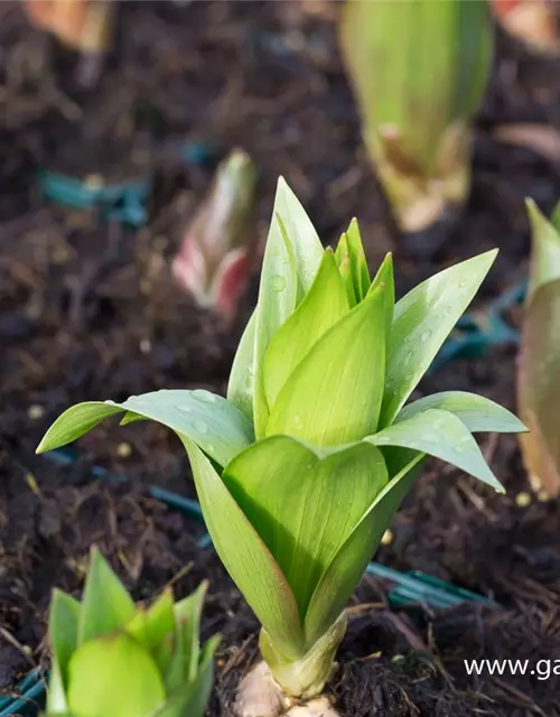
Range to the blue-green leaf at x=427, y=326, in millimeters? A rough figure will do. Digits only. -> 520
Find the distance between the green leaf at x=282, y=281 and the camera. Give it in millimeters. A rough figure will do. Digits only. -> 535
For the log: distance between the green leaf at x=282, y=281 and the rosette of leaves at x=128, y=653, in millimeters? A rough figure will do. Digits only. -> 152
